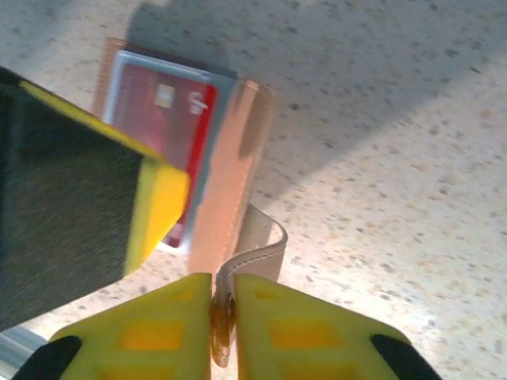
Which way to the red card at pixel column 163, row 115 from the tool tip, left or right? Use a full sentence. For alignment with the red card at pixel column 163, row 115, the direction of travel is left.
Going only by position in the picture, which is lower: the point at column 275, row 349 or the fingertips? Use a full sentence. In the picture, the point at column 275, row 349 appears lower than the fingertips.
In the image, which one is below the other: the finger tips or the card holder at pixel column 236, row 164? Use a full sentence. In the image, the finger tips are below the card holder at pixel column 236, row 164.
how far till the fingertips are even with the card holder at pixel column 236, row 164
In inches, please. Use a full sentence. Looking down the gripper's axis, the fingertips are behind the card holder at pixel column 236, row 164 by 4.4 inches.
